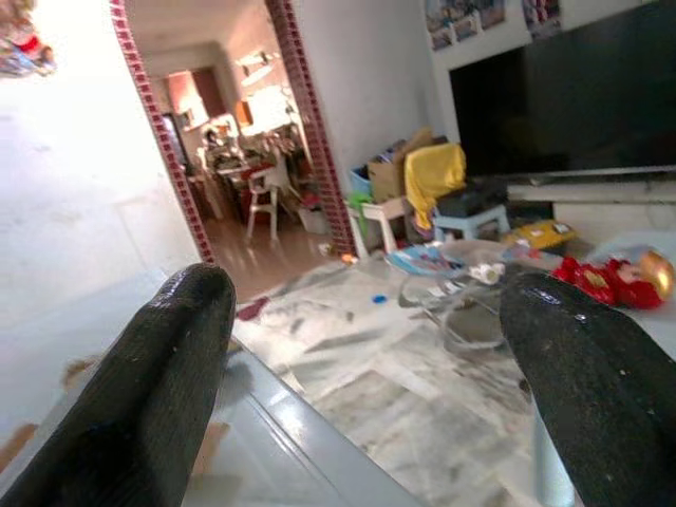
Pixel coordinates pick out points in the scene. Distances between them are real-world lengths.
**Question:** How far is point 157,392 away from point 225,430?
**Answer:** Measured point to point, point 157,392 and point 225,430 are 10.2 inches apart.

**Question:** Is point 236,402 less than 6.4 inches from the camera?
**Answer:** no

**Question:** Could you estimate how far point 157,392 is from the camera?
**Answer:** In camera coordinates, point 157,392 has a depth of 2.5 inches.

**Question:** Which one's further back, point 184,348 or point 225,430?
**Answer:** Ranking point 184,348 and point 225,430 by depth, the farther comes out as point 225,430.

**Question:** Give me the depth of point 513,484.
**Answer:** The depth of point 513,484 is 40.4 inches.

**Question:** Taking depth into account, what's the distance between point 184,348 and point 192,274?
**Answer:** The straight-line distance between point 184,348 and point 192,274 is 1.0 inches.

